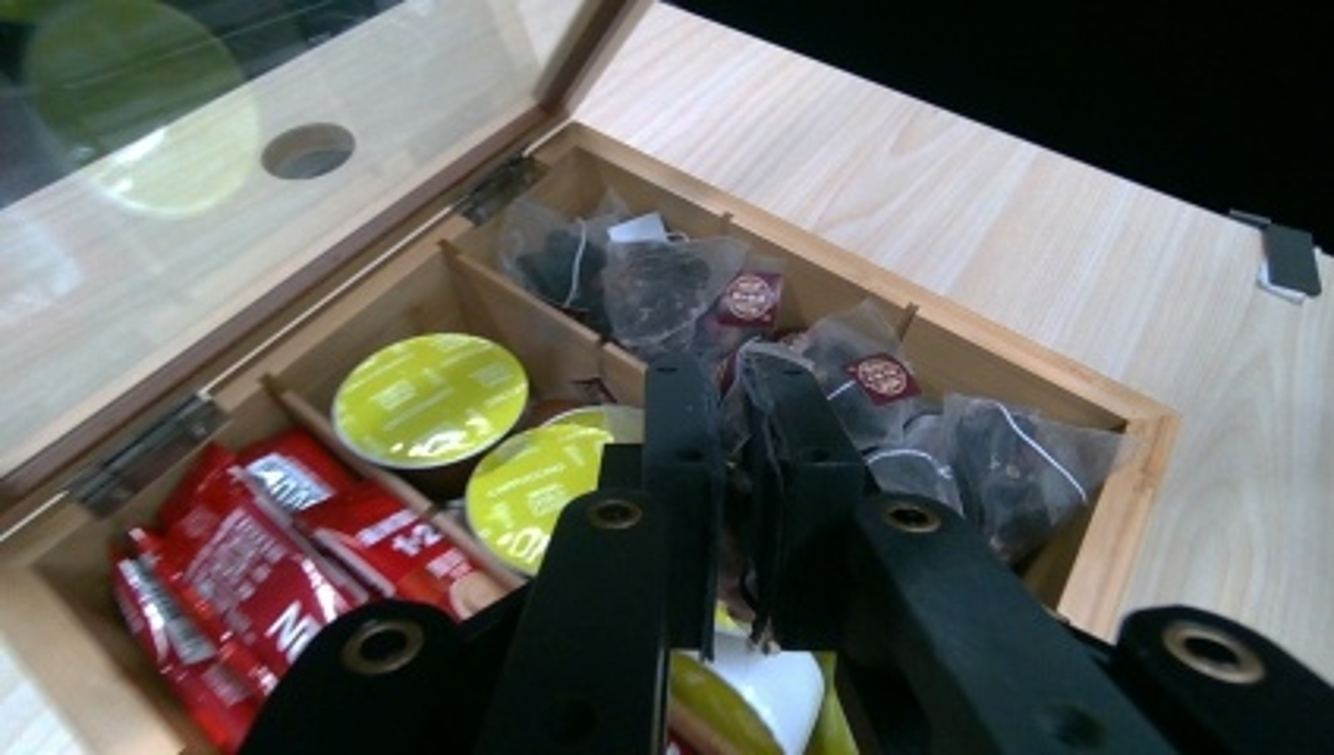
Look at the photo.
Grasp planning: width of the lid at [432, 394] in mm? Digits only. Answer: 53
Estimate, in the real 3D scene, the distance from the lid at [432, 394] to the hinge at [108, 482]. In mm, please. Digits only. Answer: 84
